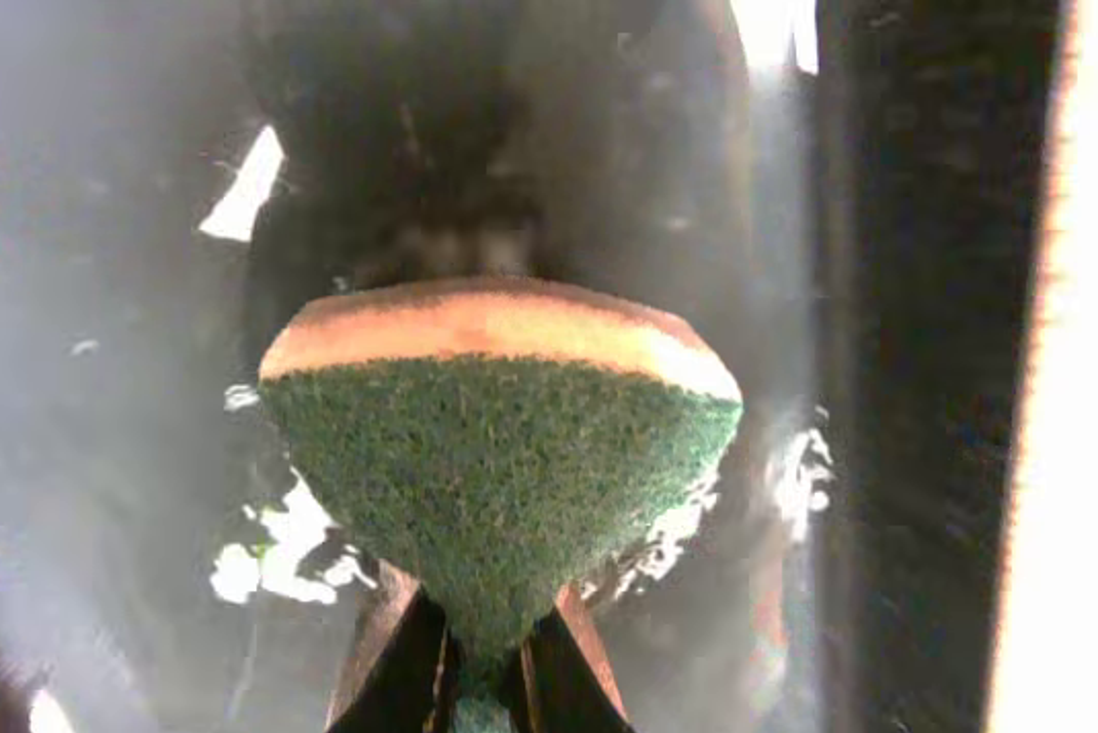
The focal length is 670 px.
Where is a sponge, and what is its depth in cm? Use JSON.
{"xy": [507, 411], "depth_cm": 7.2}
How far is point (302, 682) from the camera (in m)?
0.144
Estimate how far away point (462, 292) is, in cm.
8.1
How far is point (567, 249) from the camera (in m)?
0.113
